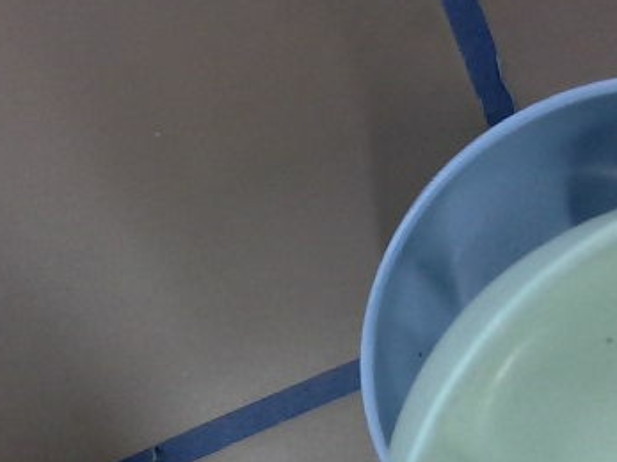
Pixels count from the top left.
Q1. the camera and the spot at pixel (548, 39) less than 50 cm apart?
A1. yep

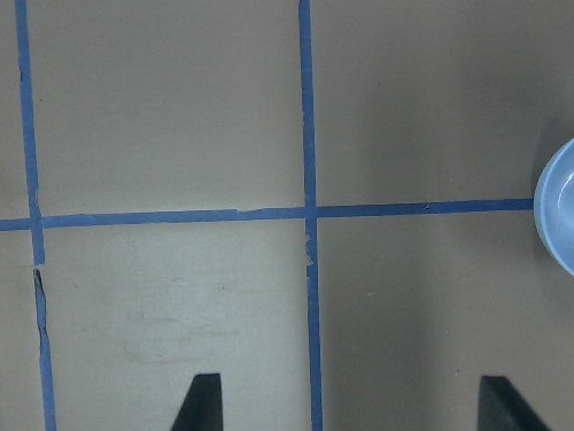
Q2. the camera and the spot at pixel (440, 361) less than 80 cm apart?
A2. yep

